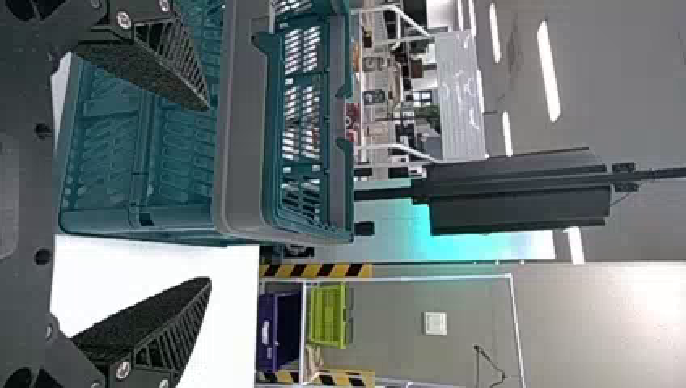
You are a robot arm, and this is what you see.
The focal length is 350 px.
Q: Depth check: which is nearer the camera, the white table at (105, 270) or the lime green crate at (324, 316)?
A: The white table is nearer the lens.
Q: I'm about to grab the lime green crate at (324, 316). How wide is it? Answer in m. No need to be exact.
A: Around 0.23 metres across.
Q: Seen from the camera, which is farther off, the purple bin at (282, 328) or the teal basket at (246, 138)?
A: That's the purple bin.
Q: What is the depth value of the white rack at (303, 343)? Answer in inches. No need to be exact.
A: The depth is 73 inches.
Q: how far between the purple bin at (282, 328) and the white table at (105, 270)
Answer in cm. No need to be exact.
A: Just about 169 centimetres.
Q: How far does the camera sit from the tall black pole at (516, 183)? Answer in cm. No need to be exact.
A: Looks like 141 centimetres.
